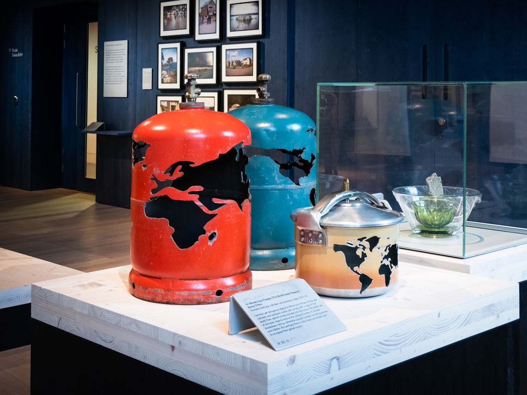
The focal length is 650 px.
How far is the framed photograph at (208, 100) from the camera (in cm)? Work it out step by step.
Edge pixels: (196, 101), (217, 101)
Physical size: about 23.0 cm
Size in pixels = 217 - 196 = 21 px
Distance = focal length * physical size / size in pixels = 650 * 23.0 / 21 = 711.9 cm
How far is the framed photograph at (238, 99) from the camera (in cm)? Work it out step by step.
Edge pixels: (223, 97), (257, 96)
Physical size: about 35.5 cm
Size in pixels = sqrt((257 - 223)^2 + (97 - 96)^2) = 34 px
Distance = focal length * physical size / size in pixels = 650 * 35.5 / 34 = 678.7 cm
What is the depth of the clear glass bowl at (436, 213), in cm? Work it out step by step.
Edge pixels: (393, 193), (481, 196)
Physical size: about 27.1 cm
Size in pixels = sqrt((481 - 393)^2 + (196 - 193)^2) = 88 px
Distance = focal length * physical size / size in pixels = 650 * 27.1 / 88 = 200.2 cm
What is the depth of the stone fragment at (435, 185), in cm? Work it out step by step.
Edge pixels: (433, 172), (437, 196)
Physical size: about 7.3 cm
Size in pixels = sqrt((437 - 433)^2 + (196 - 172)^2) = 24 px
Distance = focal length * physical size / size in pixels = 650 * 7.3 / 24 = 197.7 cm
